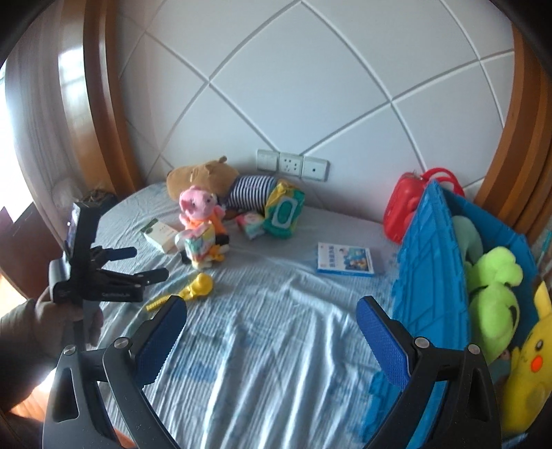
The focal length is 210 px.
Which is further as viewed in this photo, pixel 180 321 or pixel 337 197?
pixel 337 197

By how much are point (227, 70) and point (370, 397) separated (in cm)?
99.7

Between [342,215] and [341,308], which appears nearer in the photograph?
[341,308]

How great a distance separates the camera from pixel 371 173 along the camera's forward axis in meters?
0.67

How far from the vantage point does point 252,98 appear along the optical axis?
60.1 centimetres

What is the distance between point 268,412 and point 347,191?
73.2 cm

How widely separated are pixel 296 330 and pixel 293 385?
13.6 cm

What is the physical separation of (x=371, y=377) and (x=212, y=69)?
1002mm

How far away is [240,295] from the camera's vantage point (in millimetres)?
525

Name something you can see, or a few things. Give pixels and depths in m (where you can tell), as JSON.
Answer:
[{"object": "blue storage bin", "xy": [428, 262], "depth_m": 0.302}, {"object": "small blue booklet", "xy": [345, 263], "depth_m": 0.584}, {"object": "green plush", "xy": [493, 294]}]

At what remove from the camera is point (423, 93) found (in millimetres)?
418

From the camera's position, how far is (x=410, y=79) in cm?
40.8

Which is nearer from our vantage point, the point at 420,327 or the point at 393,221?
the point at 420,327

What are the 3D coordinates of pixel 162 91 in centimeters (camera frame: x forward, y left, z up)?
(61.7, 43.5, 57.0)

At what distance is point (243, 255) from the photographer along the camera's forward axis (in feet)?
2.02

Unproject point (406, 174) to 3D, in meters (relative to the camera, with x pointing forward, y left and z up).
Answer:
(0.581, -0.440, 0.199)

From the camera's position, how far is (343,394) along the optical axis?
347 mm

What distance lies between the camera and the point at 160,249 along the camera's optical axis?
596 mm
